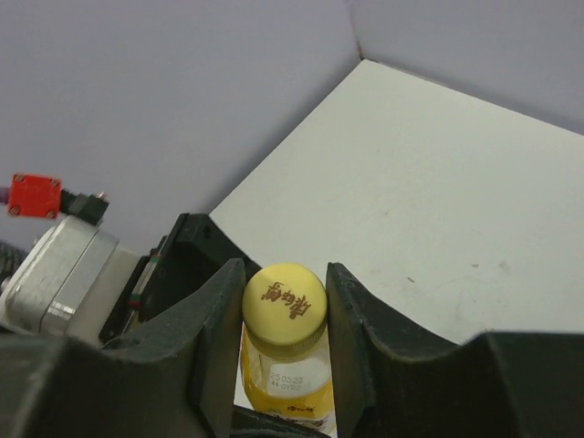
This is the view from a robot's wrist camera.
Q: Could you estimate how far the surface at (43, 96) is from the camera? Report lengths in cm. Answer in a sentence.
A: The distance between the camera and the surface at (43, 96) comes out to 51.3 cm.
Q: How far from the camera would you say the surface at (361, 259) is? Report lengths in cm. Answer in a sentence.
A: The surface at (361, 259) lies at roughly 63.6 cm from the camera.
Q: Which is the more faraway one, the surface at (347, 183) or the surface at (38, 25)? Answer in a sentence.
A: When the surface at (347, 183) and the surface at (38, 25) are compared by camera distance, the farther is the surface at (347, 183).
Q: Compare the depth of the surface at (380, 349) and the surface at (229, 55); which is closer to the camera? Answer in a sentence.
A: The nearer to the camera, of the surface at (380, 349) and the surface at (229, 55), is the surface at (380, 349).
